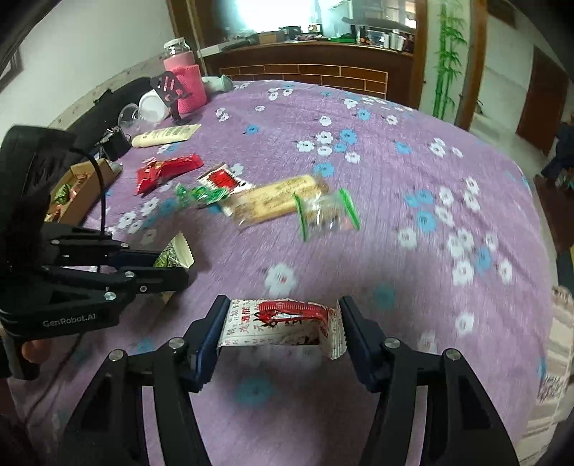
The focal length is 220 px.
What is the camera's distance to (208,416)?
9.8cm

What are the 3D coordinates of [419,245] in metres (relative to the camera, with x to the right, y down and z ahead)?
(0.107, 0.003, 0.153)

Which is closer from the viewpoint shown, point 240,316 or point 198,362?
point 198,362

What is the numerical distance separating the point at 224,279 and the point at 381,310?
0.369ft

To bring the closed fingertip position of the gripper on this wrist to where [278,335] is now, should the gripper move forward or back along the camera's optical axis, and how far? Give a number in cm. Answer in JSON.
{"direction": "back", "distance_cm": 3.7}

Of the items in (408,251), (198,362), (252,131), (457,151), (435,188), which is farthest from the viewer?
(252,131)

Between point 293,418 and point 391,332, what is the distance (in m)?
0.081

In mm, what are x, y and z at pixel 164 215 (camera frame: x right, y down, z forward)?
(-124, -26, 204)

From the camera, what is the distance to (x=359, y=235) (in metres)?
0.166

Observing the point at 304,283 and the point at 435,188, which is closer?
the point at 304,283

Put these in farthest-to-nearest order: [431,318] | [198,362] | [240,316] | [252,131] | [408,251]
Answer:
[252,131] > [408,251] > [431,318] > [240,316] > [198,362]

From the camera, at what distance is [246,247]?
171 mm

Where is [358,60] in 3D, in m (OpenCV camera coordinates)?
(0.298, -0.734, 0.633)

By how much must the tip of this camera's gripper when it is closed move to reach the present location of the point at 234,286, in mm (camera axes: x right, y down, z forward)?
(-37, -4, 24)

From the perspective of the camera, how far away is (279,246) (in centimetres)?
16.9

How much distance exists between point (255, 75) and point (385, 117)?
983 mm

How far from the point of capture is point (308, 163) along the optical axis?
0.225 metres

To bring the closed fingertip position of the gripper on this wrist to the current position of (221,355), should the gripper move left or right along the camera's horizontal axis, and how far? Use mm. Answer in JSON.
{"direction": "left", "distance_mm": 42}

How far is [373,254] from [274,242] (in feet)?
0.250

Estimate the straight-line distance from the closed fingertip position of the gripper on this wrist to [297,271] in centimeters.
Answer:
3.1

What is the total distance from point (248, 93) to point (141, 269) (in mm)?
416

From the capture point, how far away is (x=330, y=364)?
116 mm

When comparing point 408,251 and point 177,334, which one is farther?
point 408,251

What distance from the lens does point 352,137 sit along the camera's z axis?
0.243m

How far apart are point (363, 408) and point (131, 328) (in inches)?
6.92

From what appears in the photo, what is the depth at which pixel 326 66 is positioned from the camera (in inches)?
28.05

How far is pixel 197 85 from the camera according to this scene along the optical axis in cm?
35.5
